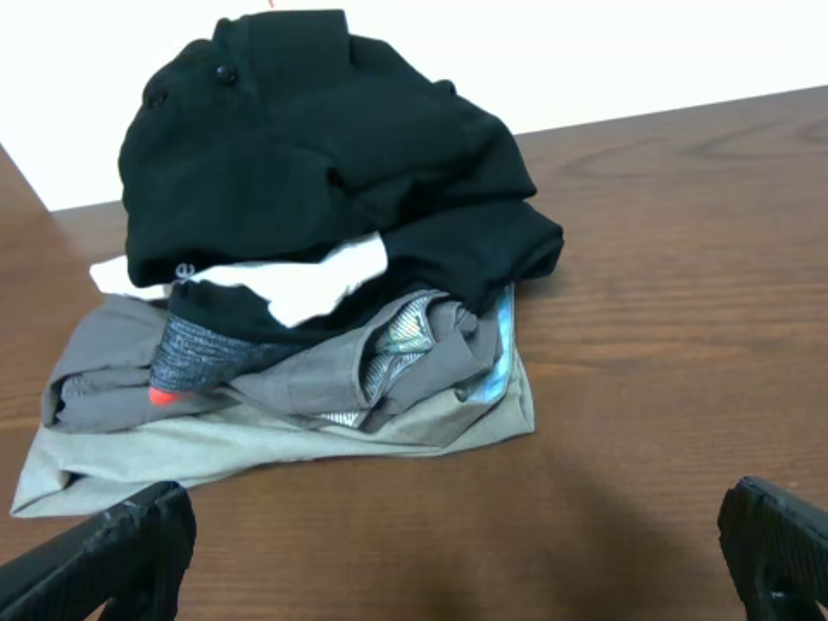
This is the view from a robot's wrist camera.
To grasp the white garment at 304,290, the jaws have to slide left.
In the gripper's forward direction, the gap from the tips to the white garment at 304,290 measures 15.7 cm.
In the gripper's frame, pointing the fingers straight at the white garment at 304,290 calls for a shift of 6.8 cm left and 2.9 cm down.
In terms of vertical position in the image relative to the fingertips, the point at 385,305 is further up.
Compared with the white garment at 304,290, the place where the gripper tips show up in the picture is lower.
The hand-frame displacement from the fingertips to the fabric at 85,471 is 19.6 cm left, 13.2 cm down and 15.3 cm forward.
